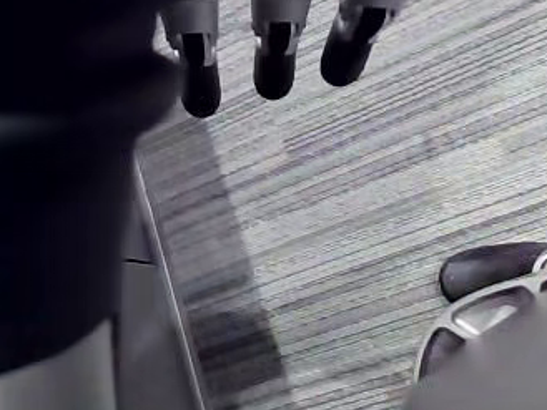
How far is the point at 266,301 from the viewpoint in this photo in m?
0.622

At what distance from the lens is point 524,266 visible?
0.552 m

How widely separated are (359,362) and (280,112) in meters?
0.320

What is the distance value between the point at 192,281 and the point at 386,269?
239 millimetres

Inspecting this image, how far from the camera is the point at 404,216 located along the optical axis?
1.979ft

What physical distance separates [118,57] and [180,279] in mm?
615

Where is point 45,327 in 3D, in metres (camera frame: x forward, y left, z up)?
(0.058, 0.028, -0.015)

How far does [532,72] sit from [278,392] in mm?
467

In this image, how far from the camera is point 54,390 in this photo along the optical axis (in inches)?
2.48

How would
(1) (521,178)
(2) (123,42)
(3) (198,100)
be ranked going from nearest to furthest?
(2) (123,42) < (3) (198,100) < (1) (521,178)

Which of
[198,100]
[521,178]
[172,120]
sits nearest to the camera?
[198,100]

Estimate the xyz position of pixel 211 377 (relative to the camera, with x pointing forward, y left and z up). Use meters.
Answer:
(0.621, 0.077, -0.214)

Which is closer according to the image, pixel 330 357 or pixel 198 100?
pixel 198 100

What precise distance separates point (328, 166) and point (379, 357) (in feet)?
0.753

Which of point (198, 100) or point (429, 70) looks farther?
point (429, 70)

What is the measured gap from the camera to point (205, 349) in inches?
24.71

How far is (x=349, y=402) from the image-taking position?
587 mm

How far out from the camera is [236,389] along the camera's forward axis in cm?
61.3

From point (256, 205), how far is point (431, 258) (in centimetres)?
21.2

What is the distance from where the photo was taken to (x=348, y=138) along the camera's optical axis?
2.074 feet

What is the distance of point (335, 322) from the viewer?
1.977 feet

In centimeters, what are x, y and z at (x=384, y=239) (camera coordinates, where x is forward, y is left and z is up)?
(60.4, -12.7, -4.0)

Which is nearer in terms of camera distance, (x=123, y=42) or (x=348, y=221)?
(x=123, y=42)
